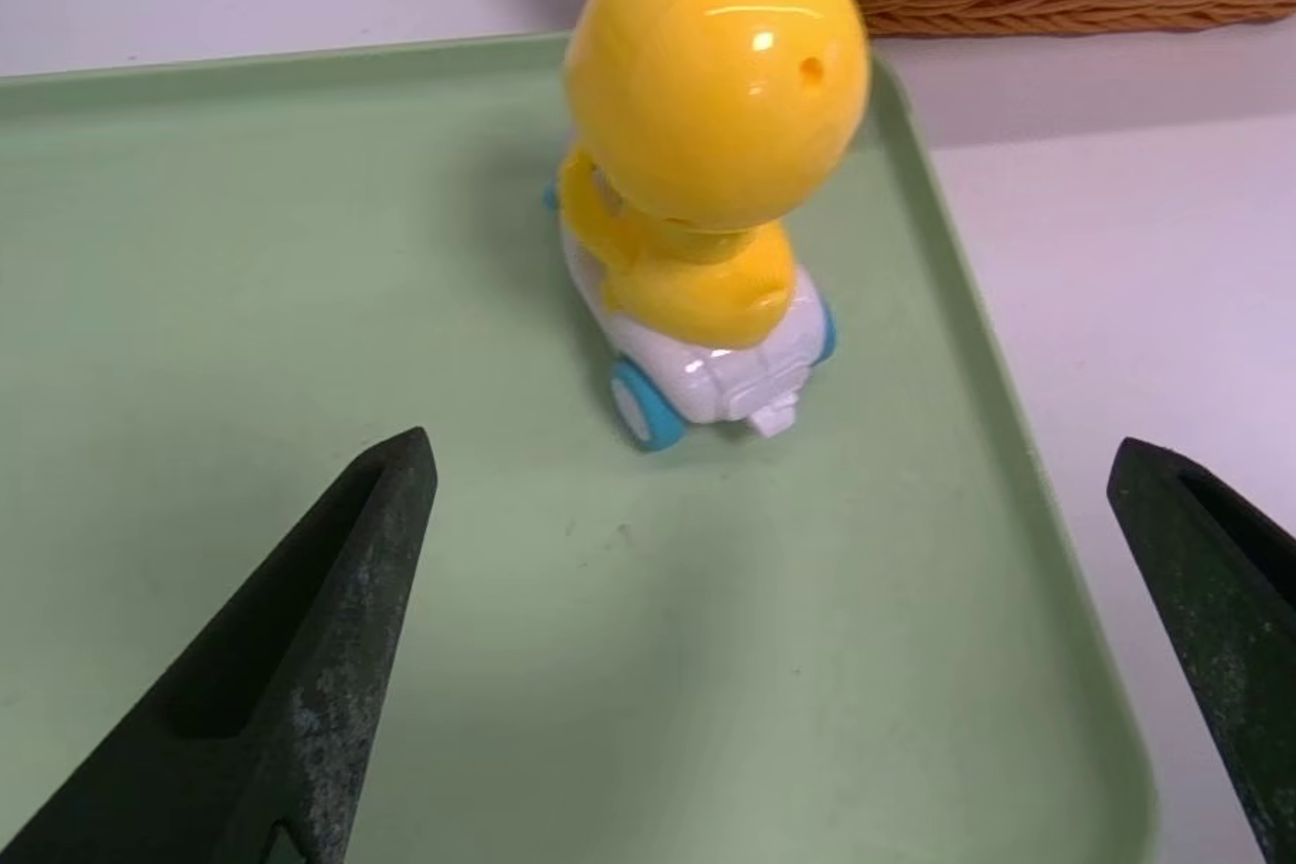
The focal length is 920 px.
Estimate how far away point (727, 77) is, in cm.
14.4
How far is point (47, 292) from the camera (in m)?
0.235
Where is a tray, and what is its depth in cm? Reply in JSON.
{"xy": [760, 750], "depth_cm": 21.5}
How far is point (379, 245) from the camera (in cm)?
25.1
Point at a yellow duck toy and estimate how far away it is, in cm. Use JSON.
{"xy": [716, 71], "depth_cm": 14.4}
